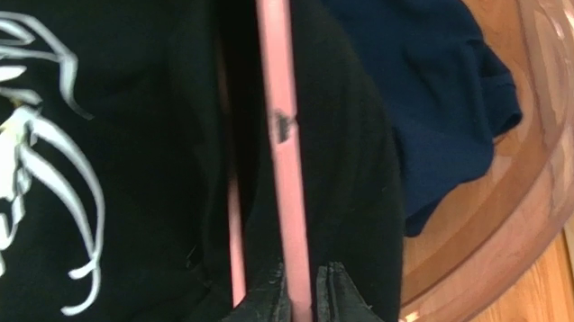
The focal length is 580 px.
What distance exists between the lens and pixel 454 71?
0.356 meters

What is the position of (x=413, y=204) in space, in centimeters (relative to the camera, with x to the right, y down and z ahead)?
(6.8, 2.4, 30.9)

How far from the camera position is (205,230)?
18.7 centimetres

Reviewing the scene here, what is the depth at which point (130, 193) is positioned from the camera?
17.9 centimetres

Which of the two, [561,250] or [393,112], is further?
[561,250]

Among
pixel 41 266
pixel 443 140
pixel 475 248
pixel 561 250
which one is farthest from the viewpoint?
pixel 561 250

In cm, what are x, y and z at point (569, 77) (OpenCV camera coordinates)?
(16.3, -4.8, 33.1)

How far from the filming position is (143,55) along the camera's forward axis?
0.206 m

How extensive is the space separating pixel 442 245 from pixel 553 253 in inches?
5.91

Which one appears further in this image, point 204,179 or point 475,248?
point 475,248

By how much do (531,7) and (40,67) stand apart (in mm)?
283

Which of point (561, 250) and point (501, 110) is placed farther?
point (561, 250)

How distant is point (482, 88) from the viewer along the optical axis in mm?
351

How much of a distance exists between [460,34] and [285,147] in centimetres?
29.3

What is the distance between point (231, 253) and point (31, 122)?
7.2 cm

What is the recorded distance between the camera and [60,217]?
16.9 centimetres

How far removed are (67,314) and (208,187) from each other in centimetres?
5.6

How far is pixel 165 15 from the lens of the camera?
0.704 feet

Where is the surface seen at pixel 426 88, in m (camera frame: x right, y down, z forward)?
(0.088, -0.045, 0.364)

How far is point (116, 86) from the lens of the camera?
0.196m

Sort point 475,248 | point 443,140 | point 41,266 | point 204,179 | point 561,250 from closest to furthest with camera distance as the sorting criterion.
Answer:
1. point 41,266
2. point 204,179
3. point 475,248
4. point 443,140
5. point 561,250

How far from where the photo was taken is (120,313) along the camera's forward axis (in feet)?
0.565

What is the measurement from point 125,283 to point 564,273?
33.6cm
